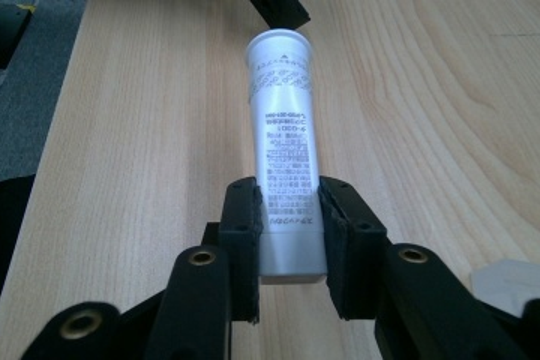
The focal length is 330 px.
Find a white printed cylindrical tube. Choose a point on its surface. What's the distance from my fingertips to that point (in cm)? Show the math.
Where the fingertips would meet: pixel (284, 204), depth ~ 11.2 cm
White printed cylindrical tube: pixel (278, 51), depth ~ 9.9 cm
Forward = object depth - fingertip depth = 9.9 - 11.2 = -1.3 cm
Right of the fingertips ~ -0.3 cm
Down from the fingertips ~ -4.8 cm
Straight-line distance = sqrt(forward**2 + right**2 + down**2) = sqrt((-1.3)**2 + (-0.3)**2 + (-4.8)**2) = 5.0 cm
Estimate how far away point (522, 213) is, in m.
0.163
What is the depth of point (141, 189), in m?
0.157
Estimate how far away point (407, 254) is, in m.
0.072
